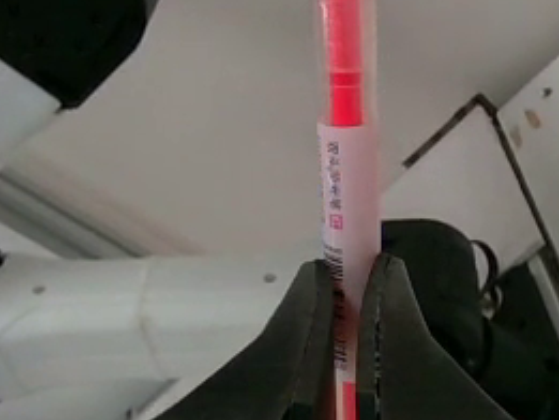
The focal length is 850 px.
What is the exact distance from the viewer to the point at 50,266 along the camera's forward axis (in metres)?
0.45

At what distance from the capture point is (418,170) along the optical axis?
0.73 metres

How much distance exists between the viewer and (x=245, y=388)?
91 millimetres

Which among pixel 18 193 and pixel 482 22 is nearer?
pixel 482 22

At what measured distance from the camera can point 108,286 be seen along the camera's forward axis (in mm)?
433

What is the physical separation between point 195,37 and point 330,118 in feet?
1.84

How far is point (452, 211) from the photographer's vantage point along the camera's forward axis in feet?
2.13

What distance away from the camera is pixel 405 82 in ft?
2.28

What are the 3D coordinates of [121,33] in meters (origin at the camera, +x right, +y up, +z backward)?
(-0.057, 0.065, -0.315)

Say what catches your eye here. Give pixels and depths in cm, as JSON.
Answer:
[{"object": "pen", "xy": [339, 37], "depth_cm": 12.2}]

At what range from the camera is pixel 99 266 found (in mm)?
447

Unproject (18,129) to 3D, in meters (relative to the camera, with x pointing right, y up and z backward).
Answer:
(-0.097, 0.031, -0.330)

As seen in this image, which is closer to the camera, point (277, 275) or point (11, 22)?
point (11, 22)

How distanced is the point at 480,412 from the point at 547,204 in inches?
20.13

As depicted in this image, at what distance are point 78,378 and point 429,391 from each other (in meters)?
0.38

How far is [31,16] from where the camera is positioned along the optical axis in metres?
0.31

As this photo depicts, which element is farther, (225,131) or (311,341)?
(225,131)

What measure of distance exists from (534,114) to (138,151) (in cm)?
32.9
